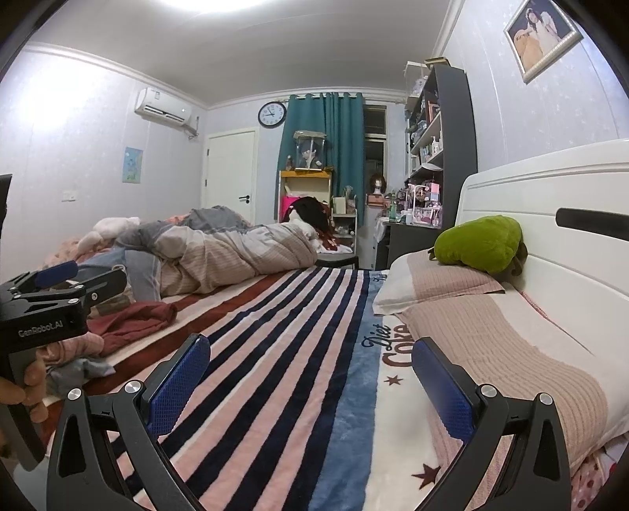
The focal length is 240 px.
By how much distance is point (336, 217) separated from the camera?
2.867 m

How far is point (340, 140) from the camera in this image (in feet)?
8.942

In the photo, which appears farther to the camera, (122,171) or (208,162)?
(208,162)

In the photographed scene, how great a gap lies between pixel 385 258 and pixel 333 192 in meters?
1.049

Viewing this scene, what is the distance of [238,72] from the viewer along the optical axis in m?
2.220

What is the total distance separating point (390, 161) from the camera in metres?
2.769

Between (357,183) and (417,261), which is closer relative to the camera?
(417,261)

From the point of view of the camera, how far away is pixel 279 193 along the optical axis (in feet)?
9.615

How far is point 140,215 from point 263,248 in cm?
219.5

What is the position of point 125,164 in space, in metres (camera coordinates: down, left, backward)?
(-1.151, 2.035, -1.939)

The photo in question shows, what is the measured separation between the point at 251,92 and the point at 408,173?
8.107 feet

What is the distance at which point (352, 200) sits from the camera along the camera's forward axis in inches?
110.12

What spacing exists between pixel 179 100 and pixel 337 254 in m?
2.936

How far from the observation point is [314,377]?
469 mm

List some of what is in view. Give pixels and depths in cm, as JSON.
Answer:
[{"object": "dark red garment", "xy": [130, 318], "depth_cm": 53.0}]

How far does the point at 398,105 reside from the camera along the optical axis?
2.528 m

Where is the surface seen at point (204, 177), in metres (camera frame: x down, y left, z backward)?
(-1.406, 1.625, -3.334)

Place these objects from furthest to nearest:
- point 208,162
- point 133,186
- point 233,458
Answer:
point 208,162, point 133,186, point 233,458
